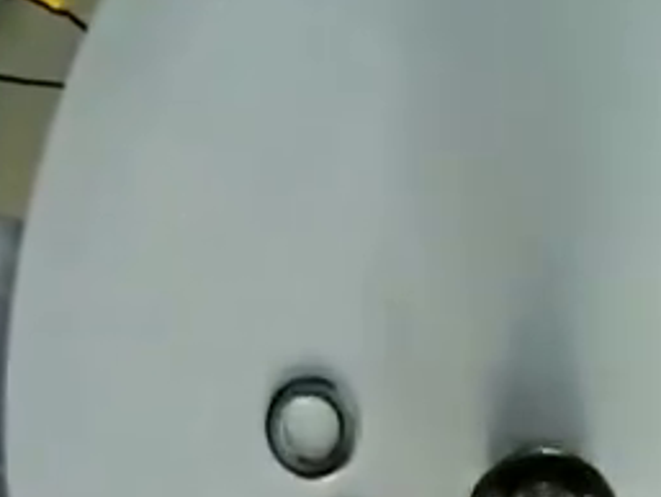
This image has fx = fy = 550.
camera range to the surface at (433, 137): 192 millimetres
est. distance the surface at (433, 137) to the surface at (147, 202): 126 millimetres
sensor-to-surface at (446, 70) distance: 198 millimetres
camera range to the surface at (255, 145): 219 millimetres
the surface at (147, 202) depth value: 233 millimetres
depth reading for the surface at (358, 307): 184 millimetres
the surface at (528, 320) depth from viewpoint: 163 millimetres
distance the surface at (528, 320) to the surface at (255, 145): 126 millimetres
